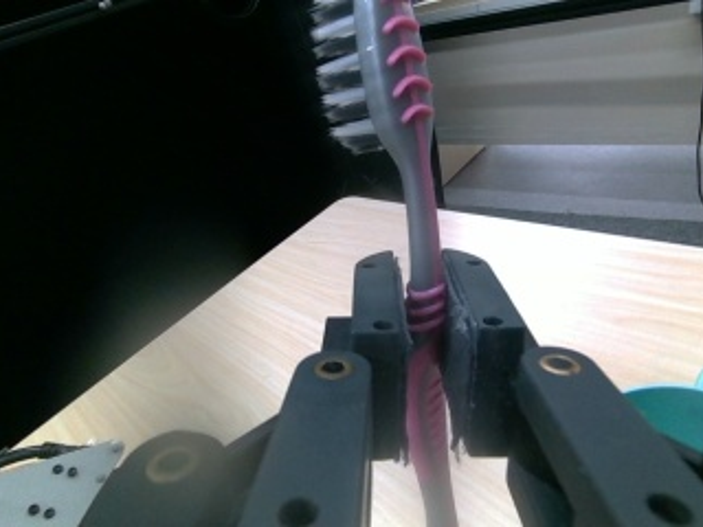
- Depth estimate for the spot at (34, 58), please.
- approx. 1094 mm
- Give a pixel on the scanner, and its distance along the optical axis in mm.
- not in this picture
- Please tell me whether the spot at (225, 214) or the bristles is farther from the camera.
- the spot at (225, 214)
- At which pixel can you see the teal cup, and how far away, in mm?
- (693, 409), 202 mm
